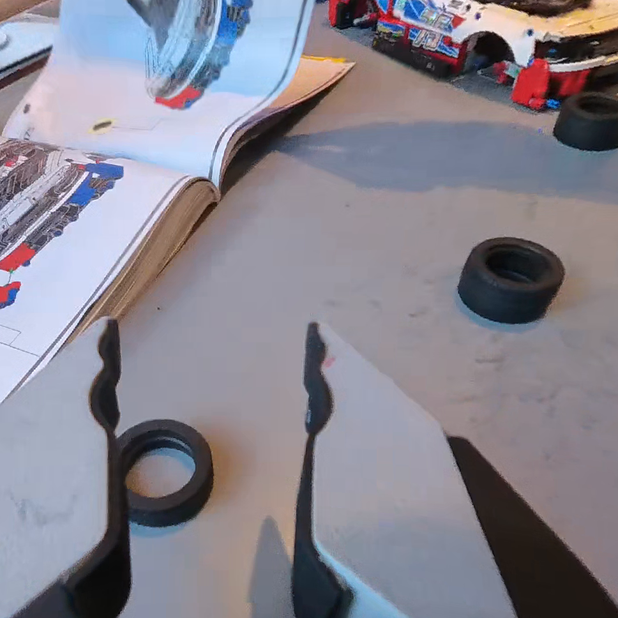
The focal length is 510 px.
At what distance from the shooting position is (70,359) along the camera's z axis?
10.4 centimetres

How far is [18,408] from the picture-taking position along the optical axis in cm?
8.7

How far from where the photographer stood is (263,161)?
392 mm

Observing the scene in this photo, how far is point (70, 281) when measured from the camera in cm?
24.8

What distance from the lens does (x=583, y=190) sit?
37.6cm

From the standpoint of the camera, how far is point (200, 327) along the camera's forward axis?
26.3 cm

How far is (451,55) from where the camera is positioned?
49.7 centimetres
